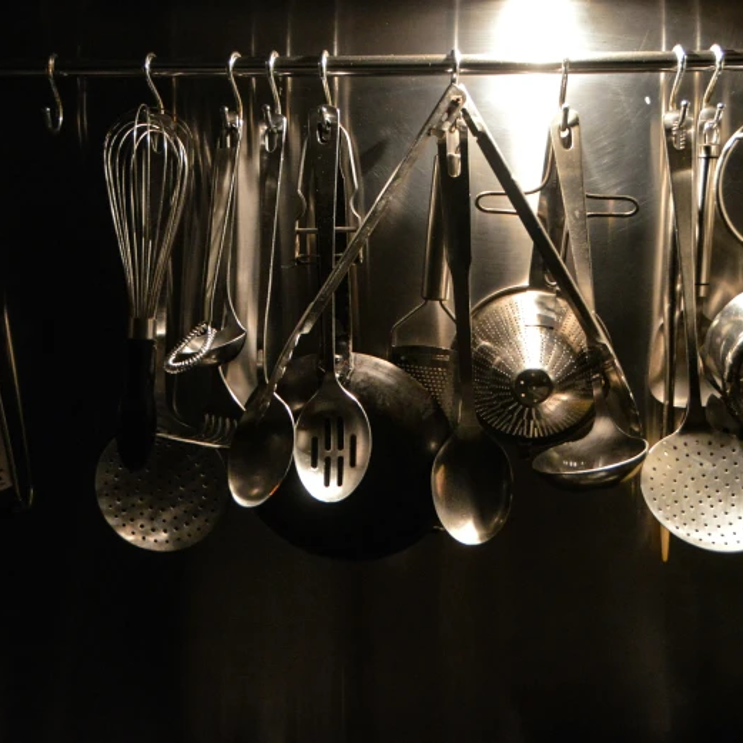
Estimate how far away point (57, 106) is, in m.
0.836
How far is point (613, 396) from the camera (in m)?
0.753
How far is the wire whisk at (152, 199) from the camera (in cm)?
80.4
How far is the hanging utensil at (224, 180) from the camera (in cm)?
79.1
